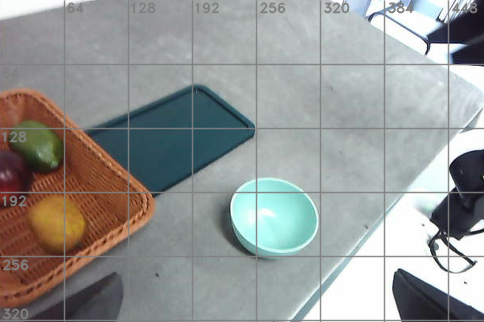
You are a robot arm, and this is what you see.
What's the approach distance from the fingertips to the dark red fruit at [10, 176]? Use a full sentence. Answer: Projected onto the approach axis, the distance from the fingertips to the dark red fruit at [10, 176] comes to 31 centimeters.
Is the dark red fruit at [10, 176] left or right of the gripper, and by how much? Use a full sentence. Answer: Relative to the jaws, the side-to-side position of the dark red fruit at [10, 176] is 30 centimeters left.
